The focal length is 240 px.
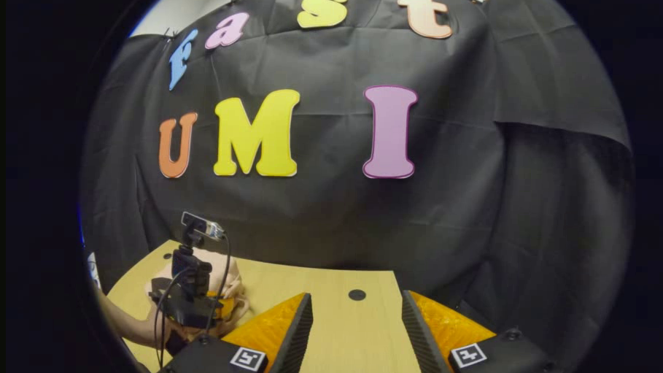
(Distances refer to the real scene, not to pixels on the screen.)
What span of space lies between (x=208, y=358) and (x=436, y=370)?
3.45 inches

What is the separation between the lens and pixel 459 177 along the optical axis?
73.9 cm

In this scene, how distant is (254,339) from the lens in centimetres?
8.2

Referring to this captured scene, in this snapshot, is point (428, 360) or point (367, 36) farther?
point (367, 36)

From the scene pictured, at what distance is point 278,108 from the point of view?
75.6 centimetres

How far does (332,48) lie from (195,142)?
63.3 cm

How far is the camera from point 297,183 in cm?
79.0

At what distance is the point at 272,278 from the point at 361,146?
23.06 inches

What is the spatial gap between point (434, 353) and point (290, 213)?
2.514 ft

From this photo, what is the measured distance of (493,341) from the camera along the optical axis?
0.185ft

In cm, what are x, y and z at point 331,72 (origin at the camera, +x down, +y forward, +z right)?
(-43.4, 71.7, -0.8)

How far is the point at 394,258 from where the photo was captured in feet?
2.618

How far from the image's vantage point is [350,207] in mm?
783

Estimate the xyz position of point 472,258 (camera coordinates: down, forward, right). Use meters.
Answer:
(0.303, 0.772, 0.550)

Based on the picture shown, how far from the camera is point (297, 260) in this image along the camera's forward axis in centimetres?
84.1

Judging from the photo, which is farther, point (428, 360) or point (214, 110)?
point (214, 110)

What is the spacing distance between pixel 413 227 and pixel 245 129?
0.698 meters

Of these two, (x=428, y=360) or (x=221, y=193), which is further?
(x=221, y=193)

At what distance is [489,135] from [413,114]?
302 mm

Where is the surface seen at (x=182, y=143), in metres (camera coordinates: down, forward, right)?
(-0.220, 0.825, -0.605)

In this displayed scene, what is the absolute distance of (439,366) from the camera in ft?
0.183
